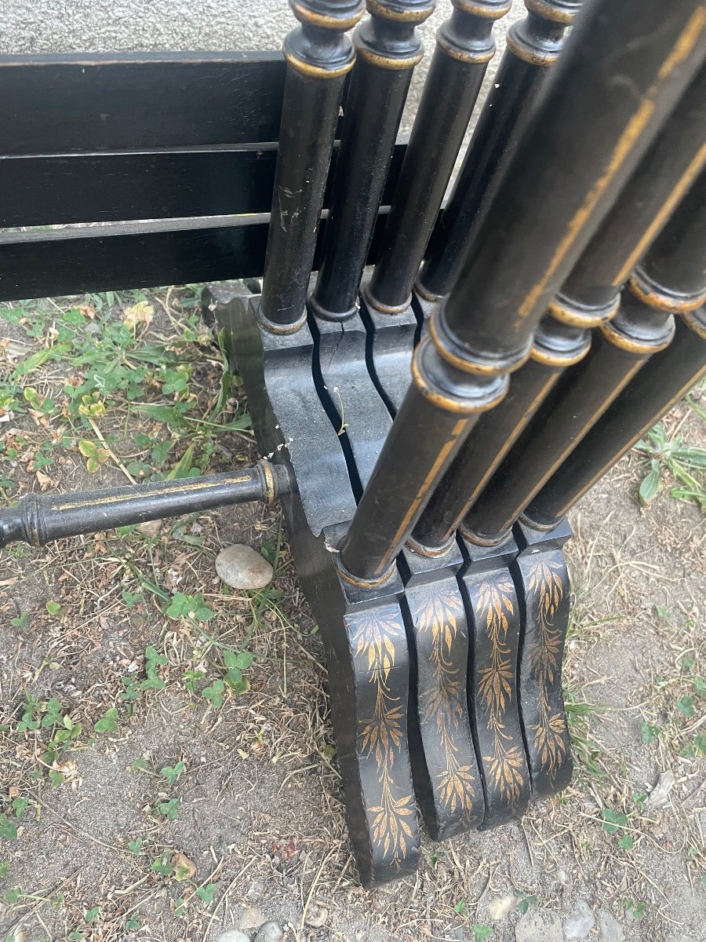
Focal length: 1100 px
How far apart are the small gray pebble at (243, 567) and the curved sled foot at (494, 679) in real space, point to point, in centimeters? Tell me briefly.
Close to 17.2 centimeters.
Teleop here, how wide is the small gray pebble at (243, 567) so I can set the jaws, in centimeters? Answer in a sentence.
It measures about 2.8 centimeters.
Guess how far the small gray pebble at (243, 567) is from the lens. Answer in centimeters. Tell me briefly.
About 68.5 centimeters from the camera.
